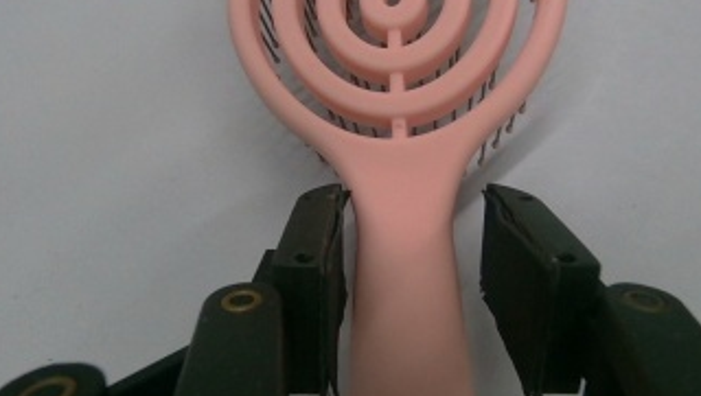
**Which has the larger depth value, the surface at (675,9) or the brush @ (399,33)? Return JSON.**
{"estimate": "surface at (675,9)"}

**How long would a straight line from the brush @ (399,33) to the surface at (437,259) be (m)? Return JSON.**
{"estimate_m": 0.042}

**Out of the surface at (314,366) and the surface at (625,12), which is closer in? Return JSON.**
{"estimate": "surface at (314,366)"}

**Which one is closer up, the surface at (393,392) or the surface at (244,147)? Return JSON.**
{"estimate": "surface at (393,392)"}

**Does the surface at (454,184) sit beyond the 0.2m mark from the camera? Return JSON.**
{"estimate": false}

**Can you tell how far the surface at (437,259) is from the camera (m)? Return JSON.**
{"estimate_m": 0.081}

